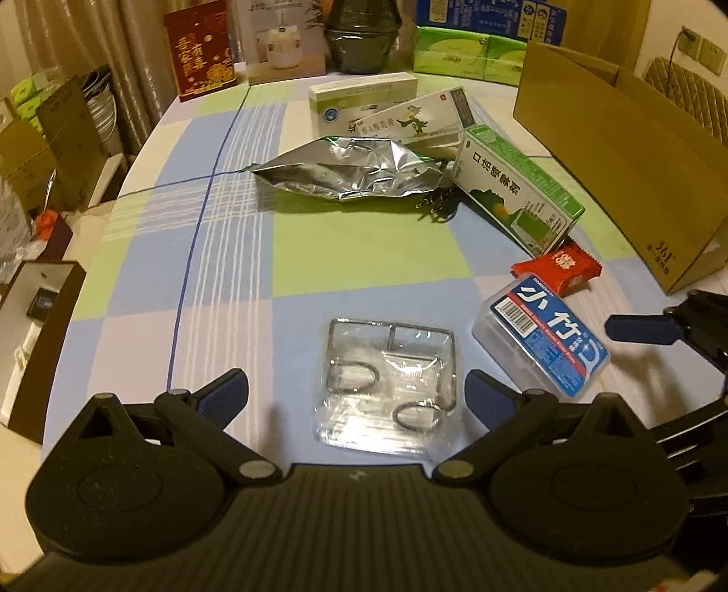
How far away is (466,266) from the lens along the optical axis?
24.5 centimetres

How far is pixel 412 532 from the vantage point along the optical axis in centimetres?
4.4

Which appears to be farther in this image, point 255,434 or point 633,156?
point 633,156

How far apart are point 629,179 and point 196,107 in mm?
577

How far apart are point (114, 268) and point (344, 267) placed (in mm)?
208

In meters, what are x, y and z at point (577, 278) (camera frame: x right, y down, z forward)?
(0.162, -0.008, 0.213)

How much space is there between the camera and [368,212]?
0.281 metres

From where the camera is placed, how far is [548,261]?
0.222m

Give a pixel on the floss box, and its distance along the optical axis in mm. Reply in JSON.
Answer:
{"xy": [542, 342], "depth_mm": 170}

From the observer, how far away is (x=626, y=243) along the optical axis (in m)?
0.264

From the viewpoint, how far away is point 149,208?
0.293 meters

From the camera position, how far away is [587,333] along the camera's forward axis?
0.562 feet

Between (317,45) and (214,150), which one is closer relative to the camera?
(214,150)

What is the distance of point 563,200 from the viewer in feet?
0.687

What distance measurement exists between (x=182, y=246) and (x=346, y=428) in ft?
0.661

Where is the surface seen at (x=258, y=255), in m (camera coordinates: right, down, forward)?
(-0.076, -0.026, 0.252)

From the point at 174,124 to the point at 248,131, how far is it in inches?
5.62
